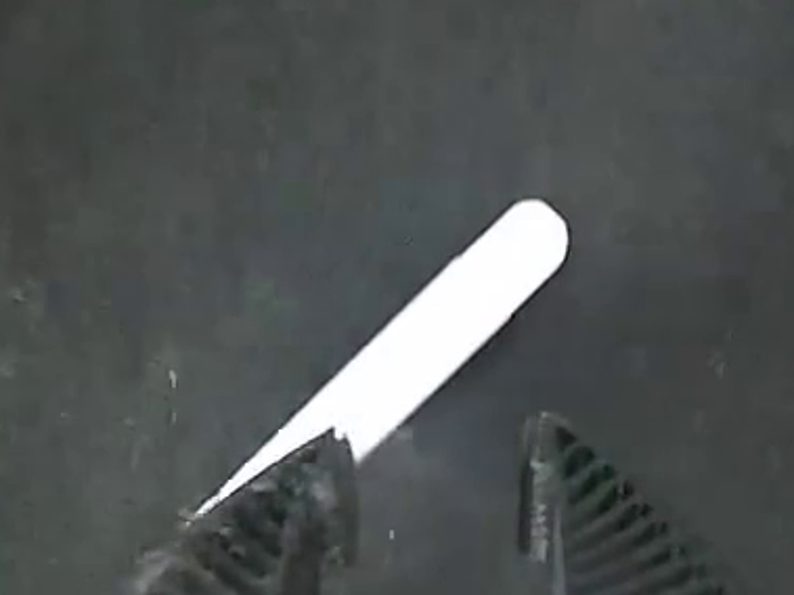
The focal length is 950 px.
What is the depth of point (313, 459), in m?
0.12
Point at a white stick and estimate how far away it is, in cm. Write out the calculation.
Position in the image: (436, 325)
Edge pixels: (360, 348), (418, 408)
Apparent size = √((418 − 360)² + (408 − 348)²) = 83 px
True size ≈ 1.5 cm
Distance = focal length × true size / apparent size = 950 × 1.5 / 83 = 17.2 cm
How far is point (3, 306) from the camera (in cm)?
15.5
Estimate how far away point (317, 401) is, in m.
0.17
